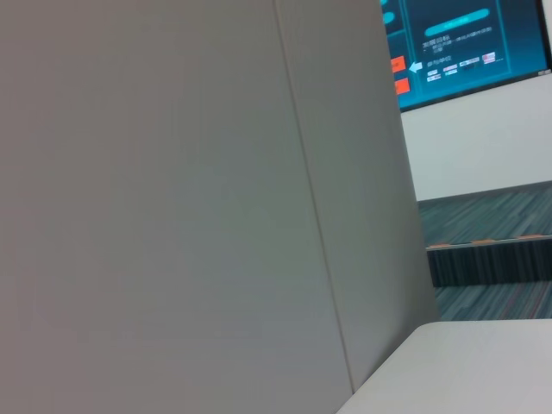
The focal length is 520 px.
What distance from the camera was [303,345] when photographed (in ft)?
1.759

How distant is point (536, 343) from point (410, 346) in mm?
148

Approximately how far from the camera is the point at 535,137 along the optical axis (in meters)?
3.805

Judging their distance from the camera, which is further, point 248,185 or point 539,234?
point 539,234

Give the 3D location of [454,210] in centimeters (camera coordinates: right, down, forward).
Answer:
(134.2, 1.2, 384.1)

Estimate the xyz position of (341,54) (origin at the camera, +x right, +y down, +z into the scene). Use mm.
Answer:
(91, -195, 667)

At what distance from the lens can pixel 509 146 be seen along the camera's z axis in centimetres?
388.8

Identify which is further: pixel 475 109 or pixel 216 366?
pixel 475 109

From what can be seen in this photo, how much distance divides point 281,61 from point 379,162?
244mm

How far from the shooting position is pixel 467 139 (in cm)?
399.2

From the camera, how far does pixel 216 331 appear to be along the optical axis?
0.437 metres

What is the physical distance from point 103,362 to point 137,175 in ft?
0.432

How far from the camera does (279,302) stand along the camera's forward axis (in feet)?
1.675

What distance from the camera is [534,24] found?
3.580m

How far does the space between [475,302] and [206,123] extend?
8.796 ft

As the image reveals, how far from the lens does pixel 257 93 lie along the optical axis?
1.675 ft

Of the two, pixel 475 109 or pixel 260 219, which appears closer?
pixel 260 219

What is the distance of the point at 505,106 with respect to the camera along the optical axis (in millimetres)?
3828

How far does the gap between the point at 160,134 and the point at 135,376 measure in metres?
0.178

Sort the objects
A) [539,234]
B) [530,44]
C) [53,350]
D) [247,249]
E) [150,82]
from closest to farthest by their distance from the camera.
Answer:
[53,350] < [150,82] < [247,249] < [539,234] < [530,44]

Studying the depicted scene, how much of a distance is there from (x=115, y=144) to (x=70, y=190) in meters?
0.049

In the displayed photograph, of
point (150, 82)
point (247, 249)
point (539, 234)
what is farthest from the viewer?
point (539, 234)

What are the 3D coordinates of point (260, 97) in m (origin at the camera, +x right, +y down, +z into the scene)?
(-0.009, -0.110, 0.514)
